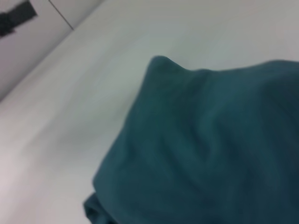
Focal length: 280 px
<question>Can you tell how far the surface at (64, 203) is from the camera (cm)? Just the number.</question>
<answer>38.5</answer>
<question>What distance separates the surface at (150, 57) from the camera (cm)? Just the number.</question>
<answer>51.5</answer>
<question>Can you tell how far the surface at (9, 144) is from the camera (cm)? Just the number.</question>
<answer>58.9</answer>
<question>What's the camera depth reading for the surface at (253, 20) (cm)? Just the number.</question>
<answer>42.9</answer>
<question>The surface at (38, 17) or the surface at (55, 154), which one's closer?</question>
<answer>surface at (55, 154)</answer>
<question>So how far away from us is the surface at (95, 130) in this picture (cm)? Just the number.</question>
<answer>45.6</answer>
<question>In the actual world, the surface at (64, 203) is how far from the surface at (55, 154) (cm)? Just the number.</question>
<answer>11.7</answer>
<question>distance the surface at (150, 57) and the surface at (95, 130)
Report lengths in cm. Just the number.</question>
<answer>16.7</answer>
